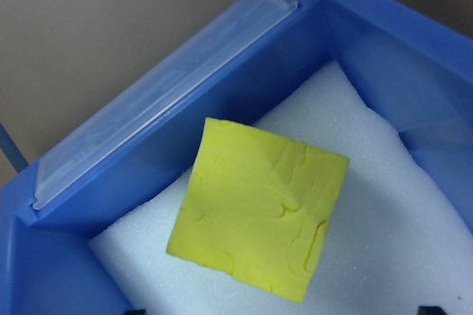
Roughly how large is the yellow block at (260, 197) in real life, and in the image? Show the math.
Real span ≈ 6.0 cm
Opposite edges: (235, 279), (279, 135)
Span in pixels = √((279 − 235)² + (279 − 135)²) = 151 px
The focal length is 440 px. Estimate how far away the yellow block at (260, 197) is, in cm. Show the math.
Distance = focal length × real span / span in pixels = 440 × 6.0 / 151 = 17.5 cm
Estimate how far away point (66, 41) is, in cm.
27.6
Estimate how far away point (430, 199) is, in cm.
22.5
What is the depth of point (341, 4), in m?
0.17
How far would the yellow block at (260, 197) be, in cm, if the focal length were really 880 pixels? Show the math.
Distance = focal length × real span / span in pixels = 880 × 6.0 / 151 = 35.0 cm
